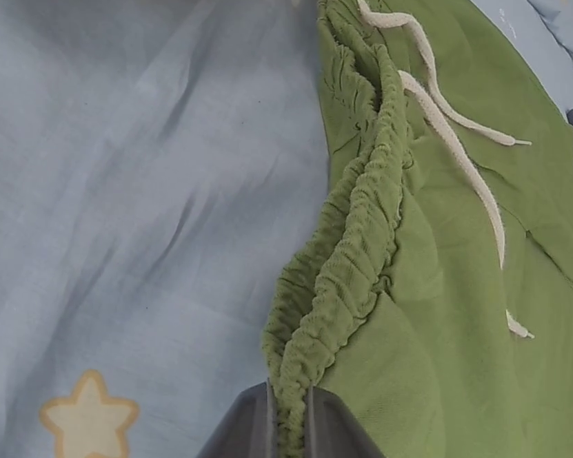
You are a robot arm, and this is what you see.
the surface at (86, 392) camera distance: 4 in.
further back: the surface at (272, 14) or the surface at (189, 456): The surface at (272, 14).
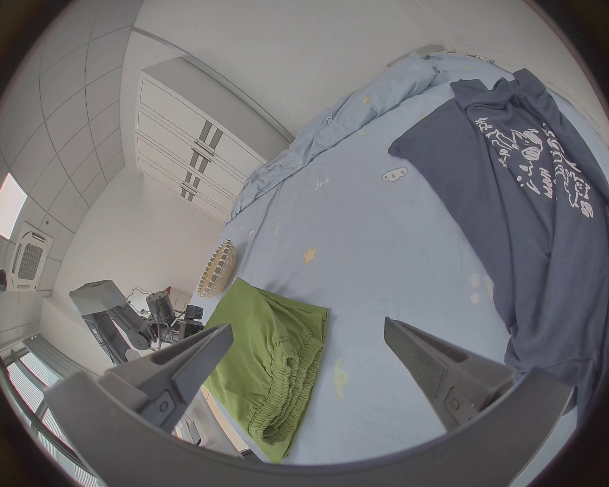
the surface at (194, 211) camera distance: 92 in.
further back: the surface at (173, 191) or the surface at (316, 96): The surface at (173, 191).
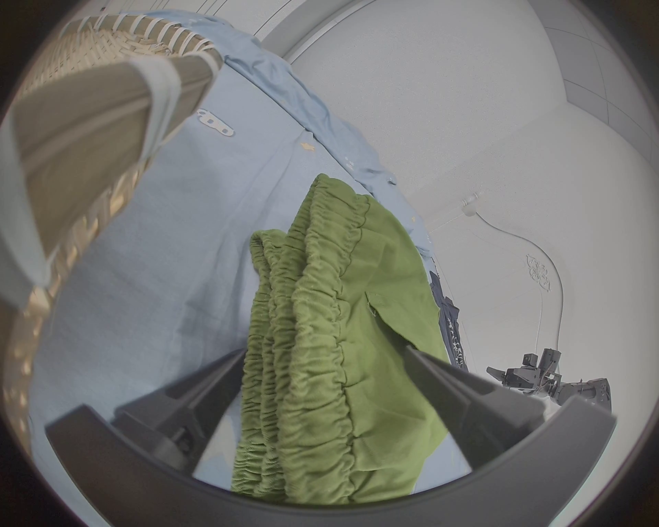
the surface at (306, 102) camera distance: 14 in.
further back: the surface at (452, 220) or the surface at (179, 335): The surface at (452, 220).
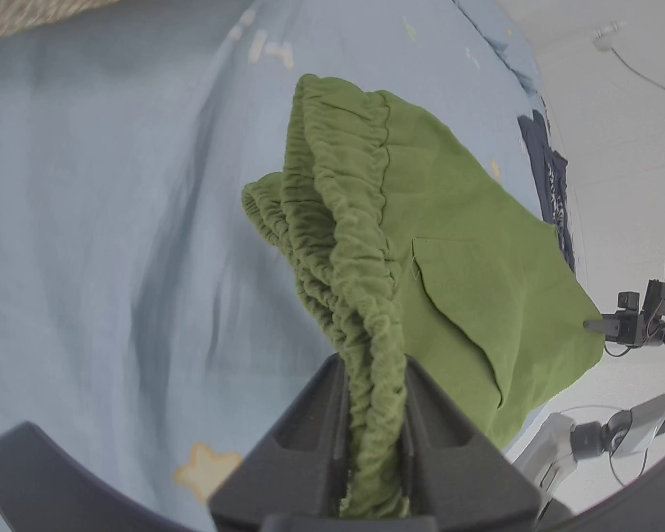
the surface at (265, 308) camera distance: 5 in.
